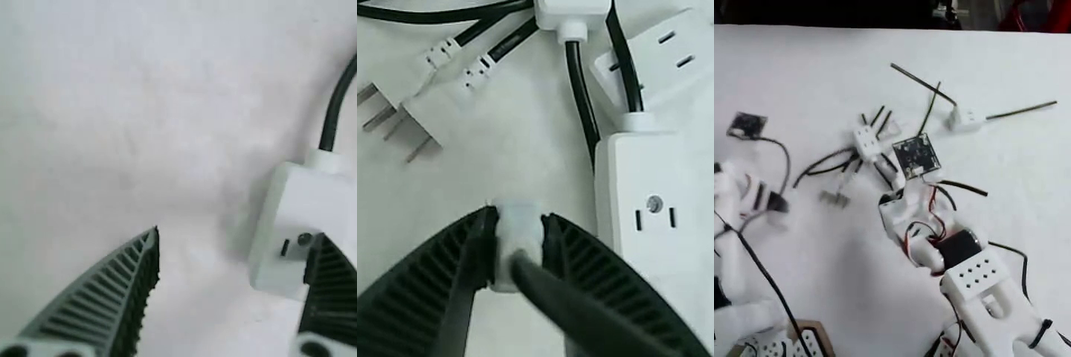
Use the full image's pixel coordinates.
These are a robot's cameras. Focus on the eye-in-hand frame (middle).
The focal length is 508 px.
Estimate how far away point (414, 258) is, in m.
0.11
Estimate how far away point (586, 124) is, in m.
0.20
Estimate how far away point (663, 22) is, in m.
0.20
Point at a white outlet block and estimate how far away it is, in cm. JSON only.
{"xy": [644, 193], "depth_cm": 17.4}
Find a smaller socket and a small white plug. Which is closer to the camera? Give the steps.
Smaller socket: at (668, 53), depth ≈ 19.5 cm
Small white plug: at (513, 229), depth ≈ 12.3 cm
Compare the depths: 12.3 < 19.5
Closer to the camera: small white plug
